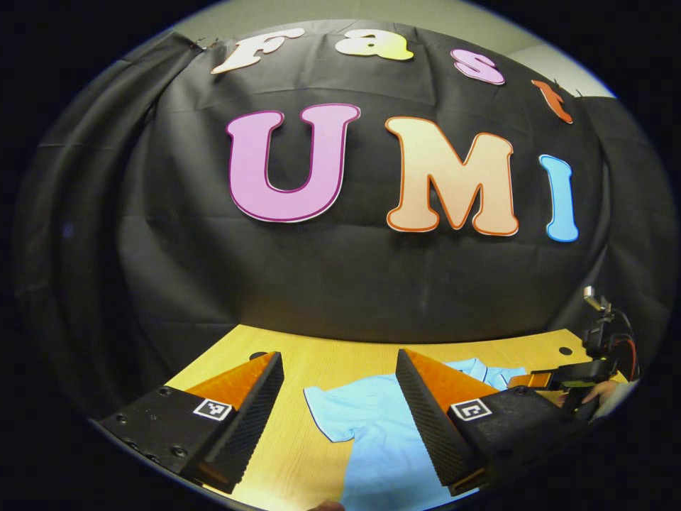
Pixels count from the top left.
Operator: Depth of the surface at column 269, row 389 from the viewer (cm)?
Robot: approximately 10.3 cm
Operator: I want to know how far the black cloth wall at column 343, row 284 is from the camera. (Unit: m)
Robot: approximately 0.485 m
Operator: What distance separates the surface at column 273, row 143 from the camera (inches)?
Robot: approximately 16.8 in
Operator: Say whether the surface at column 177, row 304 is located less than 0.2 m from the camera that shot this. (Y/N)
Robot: N
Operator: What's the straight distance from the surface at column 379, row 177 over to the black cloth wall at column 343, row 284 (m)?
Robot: approximately 0.265 m
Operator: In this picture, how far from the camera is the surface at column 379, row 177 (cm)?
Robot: approximately 42.8 cm
